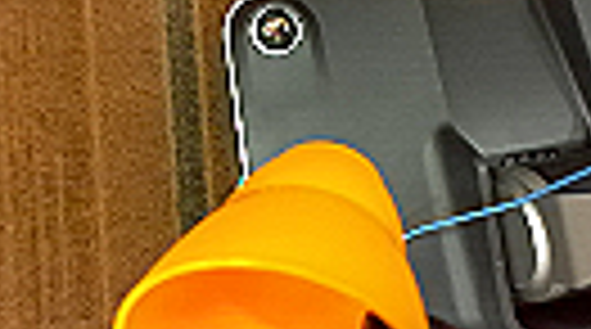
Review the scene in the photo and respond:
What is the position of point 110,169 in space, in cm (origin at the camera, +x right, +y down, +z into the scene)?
(-30.1, 0.7, 69.9)

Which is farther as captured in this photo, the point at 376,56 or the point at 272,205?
the point at 376,56

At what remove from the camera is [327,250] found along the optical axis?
0.312ft

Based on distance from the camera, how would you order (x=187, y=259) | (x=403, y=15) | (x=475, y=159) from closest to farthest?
(x=187, y=259), (x=475, y=159), (x=403, y=15)

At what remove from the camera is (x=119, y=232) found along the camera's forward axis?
27.46 inches

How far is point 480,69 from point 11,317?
784 millimetres

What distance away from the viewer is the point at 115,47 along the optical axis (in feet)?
2.302

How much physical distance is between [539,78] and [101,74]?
2.155ft

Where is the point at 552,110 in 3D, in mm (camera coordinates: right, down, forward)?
(307, -64, 462)

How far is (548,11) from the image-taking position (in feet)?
1.596

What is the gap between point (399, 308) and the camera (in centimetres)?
9.4

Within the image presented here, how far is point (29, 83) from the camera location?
698 millimetres

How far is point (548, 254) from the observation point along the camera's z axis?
0.322m

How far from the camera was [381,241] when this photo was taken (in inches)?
4.38

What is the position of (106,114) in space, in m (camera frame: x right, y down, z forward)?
(-0.311, -0.083, 0.701)

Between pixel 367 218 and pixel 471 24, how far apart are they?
0.460 meters

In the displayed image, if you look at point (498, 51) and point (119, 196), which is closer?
point (498, 51)

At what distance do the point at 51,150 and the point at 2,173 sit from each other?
0.080 metres

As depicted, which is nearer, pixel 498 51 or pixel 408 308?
pixel 408 308

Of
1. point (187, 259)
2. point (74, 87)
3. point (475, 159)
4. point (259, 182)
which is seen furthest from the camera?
point (74, 87)

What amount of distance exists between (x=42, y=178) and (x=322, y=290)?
0.688m

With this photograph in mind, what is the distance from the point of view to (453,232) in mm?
381

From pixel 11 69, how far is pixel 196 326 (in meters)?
0.733
